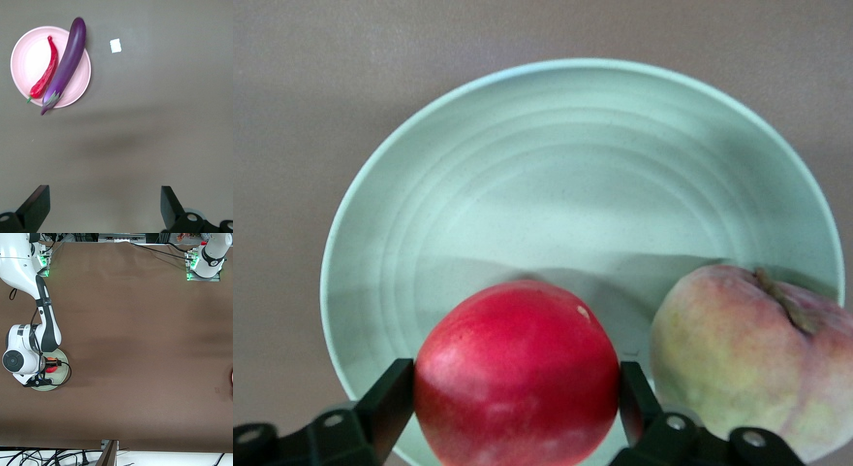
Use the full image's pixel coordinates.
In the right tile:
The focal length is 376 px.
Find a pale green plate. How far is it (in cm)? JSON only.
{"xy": [573, 146], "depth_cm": 16.0}
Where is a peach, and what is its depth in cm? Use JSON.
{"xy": [756, 350], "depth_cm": 12.1}
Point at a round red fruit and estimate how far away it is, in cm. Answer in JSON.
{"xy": [520, 375], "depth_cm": 12.8}
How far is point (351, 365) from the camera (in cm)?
17.6
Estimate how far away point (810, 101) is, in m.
0.16
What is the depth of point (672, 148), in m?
0.16
